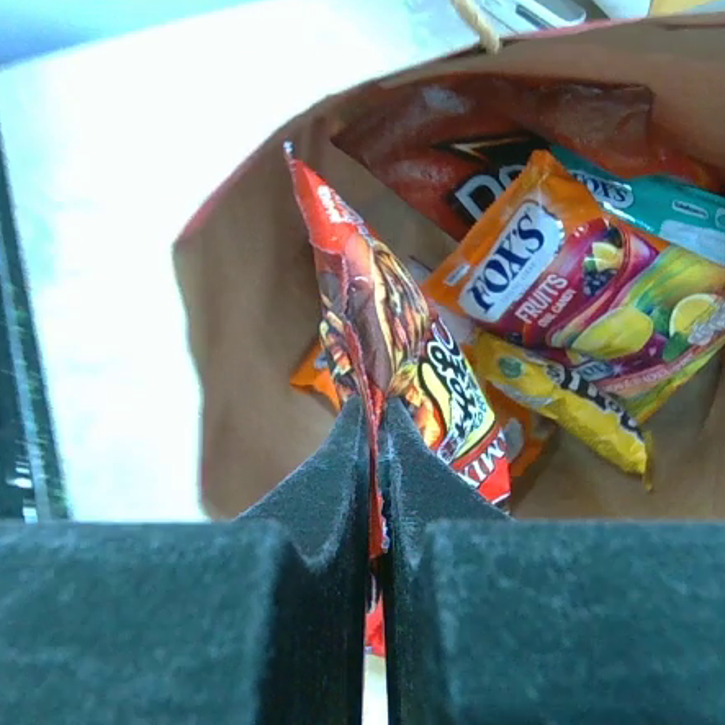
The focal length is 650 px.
Longest side of the yellow packet at column 549, row 388 — how long? Measure in cm. Answer in JSON. Answer: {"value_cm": 11.6}
How far away from the viewer does the red-orange snack packet at column 388, row 344 sit? Measure in cm. Answer in JSON. Answer: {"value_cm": 14.1}
How wide is the yellow packet at column 549, row 388, so I know how far to open the claw? Measure in cm. Answer in JSON. Answer: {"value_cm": 3.0}
How far back from the lens is the yellow packet at column 549, row 388? Measure in cm. Answer in JSON. Answer: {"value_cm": 36.5}
So how far away from us is the teal pack at column 668, row 208 in this picture? Measure in cm. Answer in JSON. Answer: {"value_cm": 32.9}
